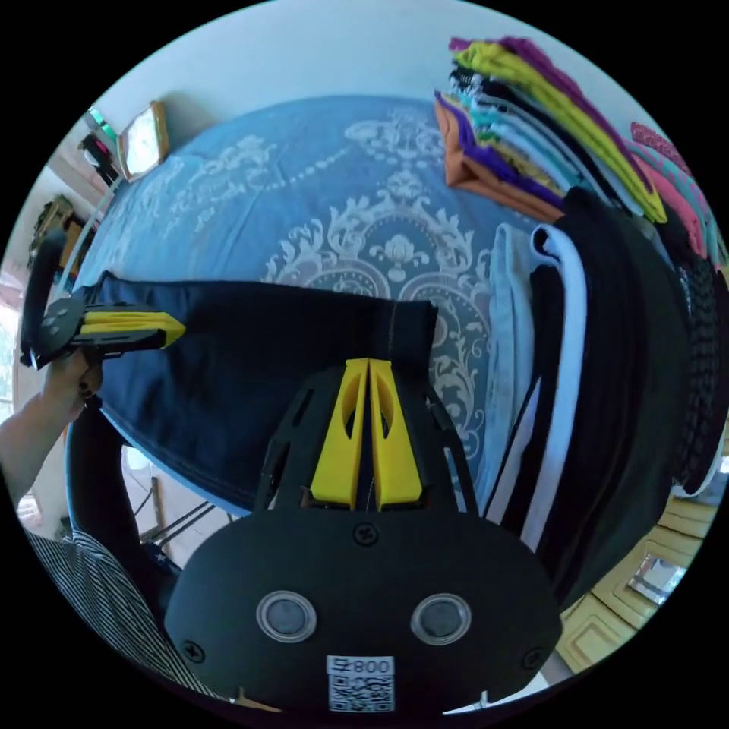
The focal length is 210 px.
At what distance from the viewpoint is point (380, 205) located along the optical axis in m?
0.377

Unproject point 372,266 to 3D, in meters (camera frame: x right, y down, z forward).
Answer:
(0.008, -0.191, 0.362)

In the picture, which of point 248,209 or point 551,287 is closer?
point 551,287

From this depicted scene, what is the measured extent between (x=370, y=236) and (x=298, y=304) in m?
0.195

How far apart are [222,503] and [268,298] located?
1.252ft

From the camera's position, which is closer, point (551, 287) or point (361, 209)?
point (551, 287)

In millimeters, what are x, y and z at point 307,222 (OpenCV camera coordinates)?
(-129, -321, 386)

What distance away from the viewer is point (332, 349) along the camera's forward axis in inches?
13.17

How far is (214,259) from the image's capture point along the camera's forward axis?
40.0 cm

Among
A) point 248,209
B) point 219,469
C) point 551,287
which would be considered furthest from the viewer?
point 248,209

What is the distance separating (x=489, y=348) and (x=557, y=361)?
158 millimetres

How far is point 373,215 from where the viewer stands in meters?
0.375

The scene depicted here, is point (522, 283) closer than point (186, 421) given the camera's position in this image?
Yes

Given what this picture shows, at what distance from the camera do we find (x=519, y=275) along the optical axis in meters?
0.256

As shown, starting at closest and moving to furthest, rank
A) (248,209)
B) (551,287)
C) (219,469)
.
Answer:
1. (551,287)
2. (219,469)
3. (248,209)

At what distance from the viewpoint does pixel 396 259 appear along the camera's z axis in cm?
36.0

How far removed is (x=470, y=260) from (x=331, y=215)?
0.987ft

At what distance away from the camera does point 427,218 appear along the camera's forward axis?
36.6 centimetres

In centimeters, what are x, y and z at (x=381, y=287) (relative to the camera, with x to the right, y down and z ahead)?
(2.4, -14.6, 35.6)

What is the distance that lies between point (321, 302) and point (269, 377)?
15.4 cm

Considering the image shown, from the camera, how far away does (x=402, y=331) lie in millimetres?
328

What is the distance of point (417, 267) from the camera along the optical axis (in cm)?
35.5

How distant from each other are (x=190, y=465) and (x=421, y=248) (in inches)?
23.89
